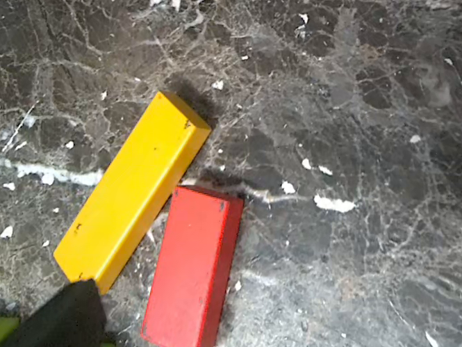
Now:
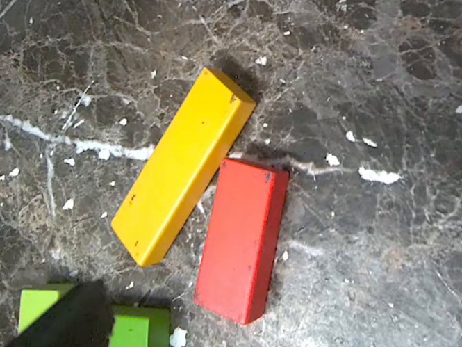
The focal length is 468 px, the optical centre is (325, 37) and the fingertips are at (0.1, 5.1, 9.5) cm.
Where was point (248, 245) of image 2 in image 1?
[200, 275]
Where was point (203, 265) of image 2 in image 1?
[152, 296]
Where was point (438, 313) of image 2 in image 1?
[390, 342]
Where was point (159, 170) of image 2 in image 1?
[108, 196]
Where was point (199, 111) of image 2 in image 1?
[152, 136]
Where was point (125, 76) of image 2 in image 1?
[73, 96]
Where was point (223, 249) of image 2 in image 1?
[173, 279]
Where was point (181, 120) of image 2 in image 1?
[133, 144]
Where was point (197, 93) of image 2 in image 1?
[150, 117]
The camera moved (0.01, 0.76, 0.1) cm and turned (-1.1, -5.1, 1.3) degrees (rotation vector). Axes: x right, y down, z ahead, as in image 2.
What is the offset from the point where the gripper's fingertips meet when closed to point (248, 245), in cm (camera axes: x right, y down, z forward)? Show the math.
Match in image 1: (200, 275)
Lens distortion: small, but non-square pixels can throw off triangulation
Estimated depth ≈ 20.4 cm
Right of the camera ≈ -3.4 cm
Down from the camera ≈ 8.5 cm
Offset = (right, down, depth) - fingertips = (-3.4, 8.5, 20.4) - (0.1, 5.1, 9.5) = (-3.5, 3.4, 10.9) cm
Between the fingers? no
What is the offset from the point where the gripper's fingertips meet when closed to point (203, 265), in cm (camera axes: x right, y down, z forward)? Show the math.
Match in image 1: (152, 296)
Lens distortion: small
With the camera's turn undone = (152, 296) rotated by (1.1, 5.1, -1.3) degrees = (205, 281)
Parallax in y = 281 - 265 = 16 px
Pixels from centre = 281 - 37 = 244 px
Depth = (focal length * move down - pixels from centre * move ahead) / parallax = (468 * 0.76 - 244 * 0.1) / 16 = (355.68 - 24.4) / 16 = 331.28 / 16 = 20.7 cm
Right of the camera ≈ -5.4 cm
Down from the camera ≈ 9.4 cm
Offset = (right, down, depth) - fingertips = (-5.4, 9.4, 20.7) - (0.1, 5.1, 9.5) = (-5.5, 4.3, 11.2) cm
Between the fingers? no
